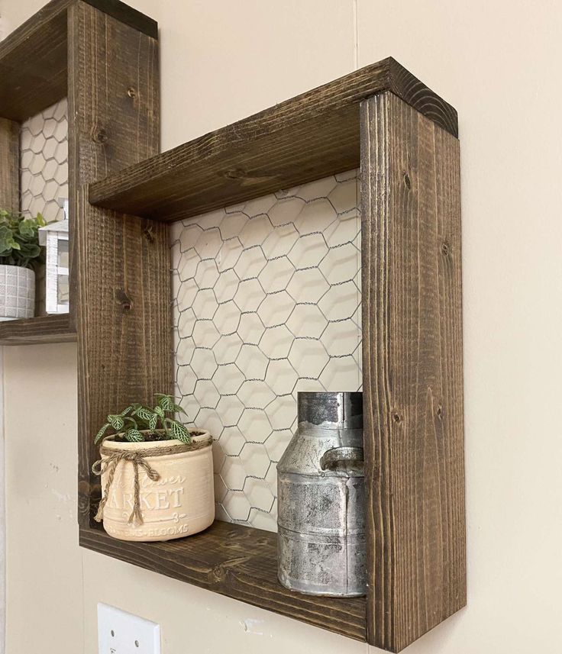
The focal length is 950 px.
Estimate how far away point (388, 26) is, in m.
0.727
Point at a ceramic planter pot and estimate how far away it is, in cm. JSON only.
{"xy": [161, 492], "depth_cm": 74.7}
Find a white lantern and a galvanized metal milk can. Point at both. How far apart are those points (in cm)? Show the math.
White lantern: pixel (56, 264), depth ≈ 91.3 cm
Galvanized metal milk can: pixel (323, 497), depth ≈ 64.6 cm
Difference in the image plane ≈ 30.1 cm
Depth difference = 91.3 − 64.6 = 26.7 cm
Straight-line distance = √(difference in the image plane² + depth difference²) = √(30.1² + 26.7²) = 40.2 cm
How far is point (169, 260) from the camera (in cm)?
89.4
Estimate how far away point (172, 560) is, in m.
0.728
